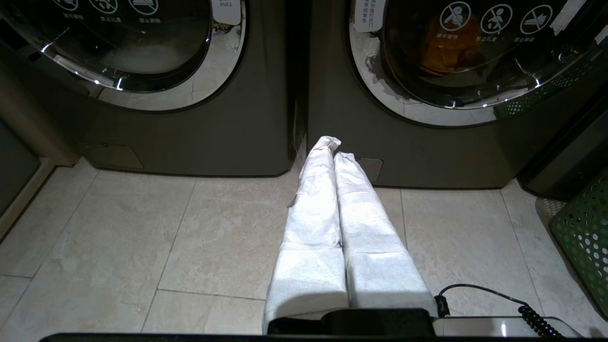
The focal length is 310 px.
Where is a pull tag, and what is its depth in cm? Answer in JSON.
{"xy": [366, 22], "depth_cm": 59.8}
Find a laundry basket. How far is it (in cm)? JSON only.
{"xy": [579, 224], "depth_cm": 85.9}
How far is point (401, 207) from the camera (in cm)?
102.9
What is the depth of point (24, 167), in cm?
102.2
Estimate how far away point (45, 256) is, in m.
0.95
